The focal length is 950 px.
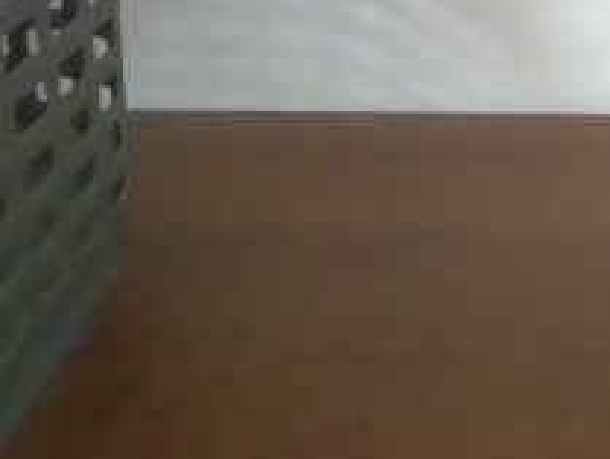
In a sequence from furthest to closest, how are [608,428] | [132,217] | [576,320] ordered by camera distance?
1. [132,217]
2. [576,320]
3. [608,428]

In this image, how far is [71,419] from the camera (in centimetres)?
38.3

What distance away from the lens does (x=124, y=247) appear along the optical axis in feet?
1.625

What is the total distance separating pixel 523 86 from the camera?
60.6 cm

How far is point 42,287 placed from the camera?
368mm

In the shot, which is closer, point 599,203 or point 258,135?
point 599,203

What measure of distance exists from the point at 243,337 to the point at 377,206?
0.129m

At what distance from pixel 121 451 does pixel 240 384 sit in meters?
0.054

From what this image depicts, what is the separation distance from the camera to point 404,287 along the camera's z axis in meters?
0.443

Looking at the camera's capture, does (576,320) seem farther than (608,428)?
Yes

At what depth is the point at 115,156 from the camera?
0.416 m

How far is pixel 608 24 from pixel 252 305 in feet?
0.988

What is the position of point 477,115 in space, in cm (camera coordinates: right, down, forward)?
(11.4, -7.5, 61.2)

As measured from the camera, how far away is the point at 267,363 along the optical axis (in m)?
0.403

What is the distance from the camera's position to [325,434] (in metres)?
0.362

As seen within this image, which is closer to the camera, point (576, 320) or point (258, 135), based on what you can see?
point (576, 320)

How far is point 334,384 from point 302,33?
0.299 meters

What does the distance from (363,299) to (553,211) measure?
125 millimetres

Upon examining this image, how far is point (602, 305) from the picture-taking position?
1.366 ft

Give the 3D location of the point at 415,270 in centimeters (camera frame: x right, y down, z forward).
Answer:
(5.4, 2.0, 45.5)

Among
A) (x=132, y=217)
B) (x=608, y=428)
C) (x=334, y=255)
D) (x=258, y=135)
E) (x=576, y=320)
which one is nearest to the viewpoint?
(x=608, y=428)

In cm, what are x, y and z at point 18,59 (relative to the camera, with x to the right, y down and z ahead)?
(-8.9, -5.4, 32.3)

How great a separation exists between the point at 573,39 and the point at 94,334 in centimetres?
34.5
